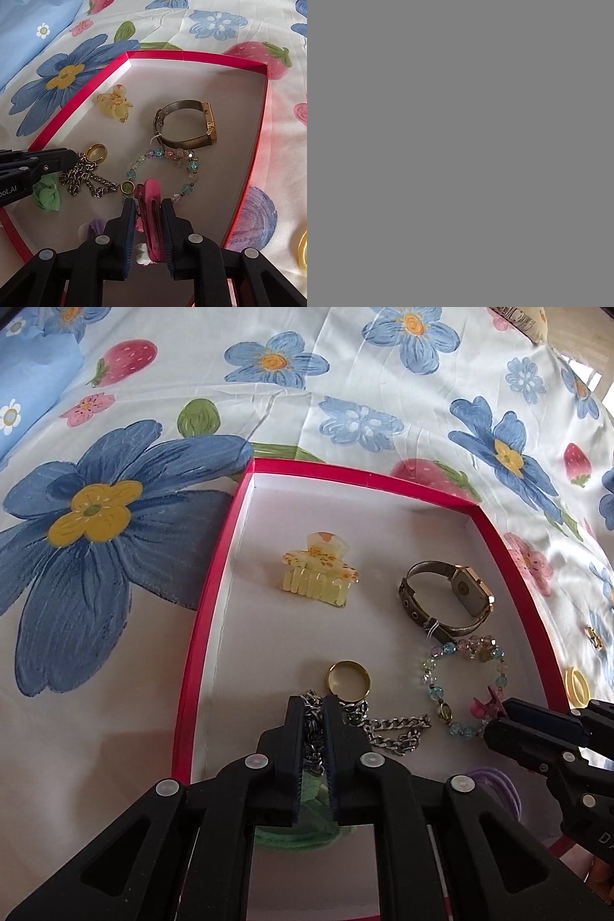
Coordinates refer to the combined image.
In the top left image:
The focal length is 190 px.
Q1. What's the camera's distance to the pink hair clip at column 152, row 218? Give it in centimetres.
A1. 12 cm

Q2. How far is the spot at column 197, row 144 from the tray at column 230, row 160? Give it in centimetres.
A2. 3 cm

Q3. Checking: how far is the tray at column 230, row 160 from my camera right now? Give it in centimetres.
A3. 14 cm

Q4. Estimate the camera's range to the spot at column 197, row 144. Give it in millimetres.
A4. 153 mm

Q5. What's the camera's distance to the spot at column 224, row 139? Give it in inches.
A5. 6 in

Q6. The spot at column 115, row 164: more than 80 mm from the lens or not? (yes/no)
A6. Yes

